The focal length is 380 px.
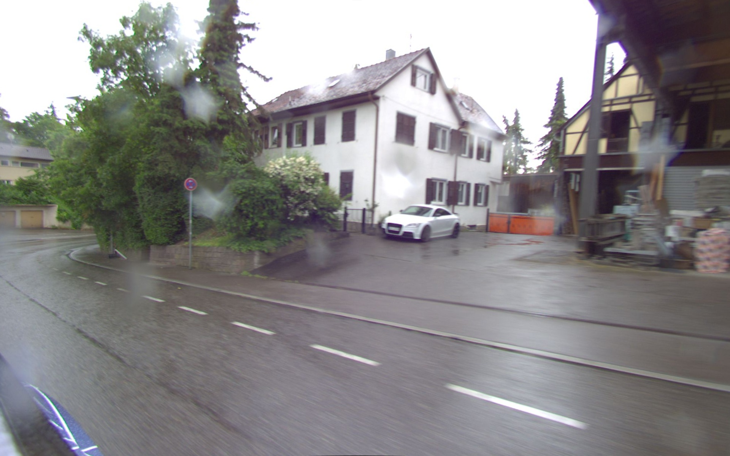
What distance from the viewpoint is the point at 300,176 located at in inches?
487

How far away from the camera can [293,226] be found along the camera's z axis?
13.2m

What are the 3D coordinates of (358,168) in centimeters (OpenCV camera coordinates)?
(-4, -249, 1652)

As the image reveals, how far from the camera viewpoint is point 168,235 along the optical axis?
15.2 m

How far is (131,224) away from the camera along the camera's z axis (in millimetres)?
17634

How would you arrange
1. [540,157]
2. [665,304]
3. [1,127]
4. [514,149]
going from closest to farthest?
[665,304] → [540,157] → [514,149] → [1,127]

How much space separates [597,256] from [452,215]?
6578 mm

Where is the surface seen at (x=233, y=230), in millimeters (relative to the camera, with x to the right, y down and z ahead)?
(-3927, 129, 11846)

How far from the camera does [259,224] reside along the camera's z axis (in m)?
11.6

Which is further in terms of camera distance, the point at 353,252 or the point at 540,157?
the point at 540,157

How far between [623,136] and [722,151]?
696 cm

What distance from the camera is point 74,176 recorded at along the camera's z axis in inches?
723

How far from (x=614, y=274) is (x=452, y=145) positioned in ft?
41.5

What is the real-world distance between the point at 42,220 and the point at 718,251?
67013mm

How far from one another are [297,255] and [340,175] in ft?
19.4

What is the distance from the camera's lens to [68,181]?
18620 millimetres

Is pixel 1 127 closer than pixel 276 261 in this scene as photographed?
No

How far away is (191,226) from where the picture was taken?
15211 millimetres

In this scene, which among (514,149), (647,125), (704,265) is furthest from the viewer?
(514,149)

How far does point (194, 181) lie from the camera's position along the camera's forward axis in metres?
13.3

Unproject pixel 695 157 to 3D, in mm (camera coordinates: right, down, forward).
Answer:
(14705, -2969, 16606)

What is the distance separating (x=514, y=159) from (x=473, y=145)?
56.8ft

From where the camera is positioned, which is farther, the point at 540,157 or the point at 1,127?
the point at 1,127
